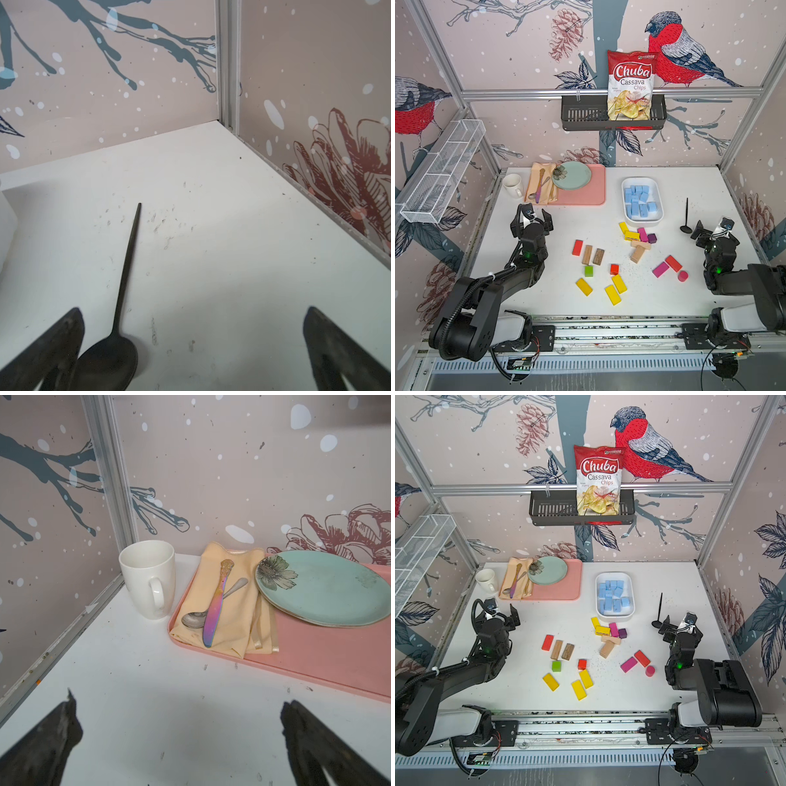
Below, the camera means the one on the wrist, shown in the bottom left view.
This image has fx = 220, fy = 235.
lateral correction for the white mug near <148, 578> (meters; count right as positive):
-0.038
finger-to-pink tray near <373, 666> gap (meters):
0.294
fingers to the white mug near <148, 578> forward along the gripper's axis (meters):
0.206
